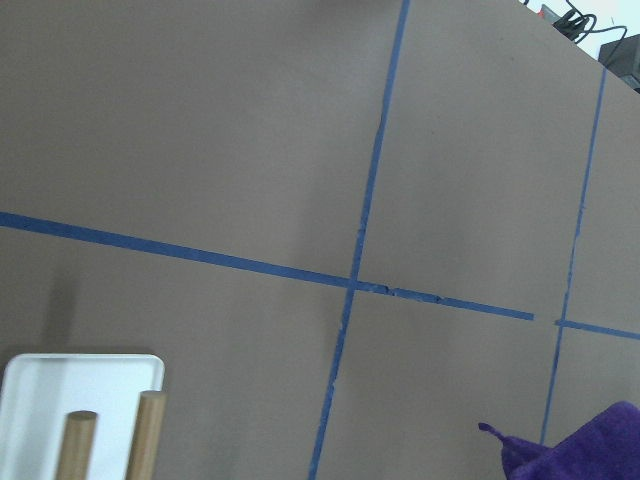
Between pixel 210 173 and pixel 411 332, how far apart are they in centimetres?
28.8

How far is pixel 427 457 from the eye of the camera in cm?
55.3

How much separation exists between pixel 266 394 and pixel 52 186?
253mm

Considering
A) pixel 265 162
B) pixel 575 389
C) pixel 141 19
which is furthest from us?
pixel 575 389

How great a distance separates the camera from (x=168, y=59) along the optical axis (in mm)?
375

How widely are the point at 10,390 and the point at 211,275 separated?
0.164 meters

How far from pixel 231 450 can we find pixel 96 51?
1.146 ft

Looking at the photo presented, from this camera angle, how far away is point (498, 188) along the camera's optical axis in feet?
1.976

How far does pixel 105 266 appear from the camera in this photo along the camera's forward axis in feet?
1.172

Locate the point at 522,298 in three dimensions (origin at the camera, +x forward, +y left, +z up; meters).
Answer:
(0.640, -0.278, -0.077)

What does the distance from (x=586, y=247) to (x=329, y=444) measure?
0.513 m

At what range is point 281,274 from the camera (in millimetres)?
439

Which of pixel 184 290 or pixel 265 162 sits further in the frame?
pixel 265 162

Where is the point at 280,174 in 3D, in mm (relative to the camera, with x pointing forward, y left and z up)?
(434, 37, 64)

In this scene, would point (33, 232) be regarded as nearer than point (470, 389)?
Yes

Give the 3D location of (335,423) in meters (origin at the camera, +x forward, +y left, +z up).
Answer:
(0.479, -0.015, -0.186)

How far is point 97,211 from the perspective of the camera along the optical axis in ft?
1.156

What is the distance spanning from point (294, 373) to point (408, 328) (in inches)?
5.90

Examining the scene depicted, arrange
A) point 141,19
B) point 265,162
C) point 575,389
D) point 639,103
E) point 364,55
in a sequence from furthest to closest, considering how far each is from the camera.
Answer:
point 639,103 → point 575,389 → point 364,55 → point 265,162 → point 141,19

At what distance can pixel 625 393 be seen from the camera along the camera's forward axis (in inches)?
31.91

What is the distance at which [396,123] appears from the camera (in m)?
0.506

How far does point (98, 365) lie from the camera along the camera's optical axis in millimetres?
356

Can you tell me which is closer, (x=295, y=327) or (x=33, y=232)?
(x=33, y=232)
